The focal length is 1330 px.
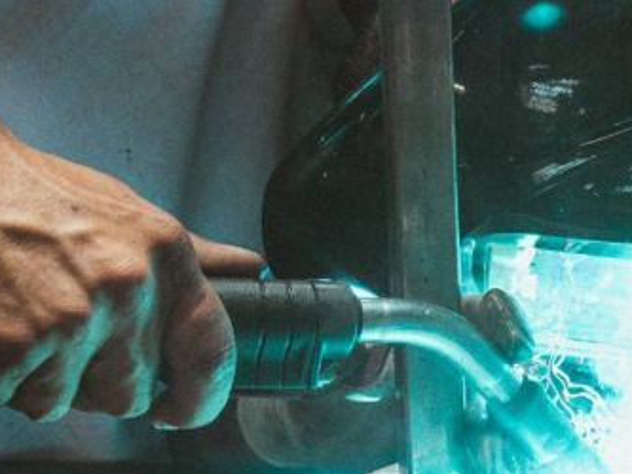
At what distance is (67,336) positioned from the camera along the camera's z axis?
0.61 metres

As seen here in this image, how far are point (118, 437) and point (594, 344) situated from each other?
0.50 meters

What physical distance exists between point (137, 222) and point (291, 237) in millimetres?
289

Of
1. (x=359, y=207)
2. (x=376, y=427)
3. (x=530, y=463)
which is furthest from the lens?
(x=376, y=427)

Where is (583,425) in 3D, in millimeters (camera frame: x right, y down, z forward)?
(166, 118, 815)

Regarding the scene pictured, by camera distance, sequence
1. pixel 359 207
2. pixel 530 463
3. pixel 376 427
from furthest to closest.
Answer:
pixel 376 427 > pixel 359 207 > pixel 530 463

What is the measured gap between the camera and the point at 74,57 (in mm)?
1077

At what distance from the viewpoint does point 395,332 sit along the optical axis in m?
0.66

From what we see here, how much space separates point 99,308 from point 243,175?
543 mm

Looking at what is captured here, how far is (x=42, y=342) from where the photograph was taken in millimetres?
607

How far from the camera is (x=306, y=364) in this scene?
26.3 inches

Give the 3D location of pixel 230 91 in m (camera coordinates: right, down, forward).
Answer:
(-0.07, -0.12, 1.14)

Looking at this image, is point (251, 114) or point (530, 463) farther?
point (251, 114)

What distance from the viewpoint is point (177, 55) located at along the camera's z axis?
110cm

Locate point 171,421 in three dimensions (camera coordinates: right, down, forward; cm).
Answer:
(-7, 9, 69)

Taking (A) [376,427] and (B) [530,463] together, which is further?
(A) [376,427]

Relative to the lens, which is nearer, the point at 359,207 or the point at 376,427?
the point at 359,207

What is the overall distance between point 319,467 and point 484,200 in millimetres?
281

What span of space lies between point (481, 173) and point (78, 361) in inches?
12.4

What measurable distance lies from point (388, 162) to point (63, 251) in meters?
0.16

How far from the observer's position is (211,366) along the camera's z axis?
2.16 feet

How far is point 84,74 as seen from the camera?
3.56ft

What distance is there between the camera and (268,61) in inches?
44.4
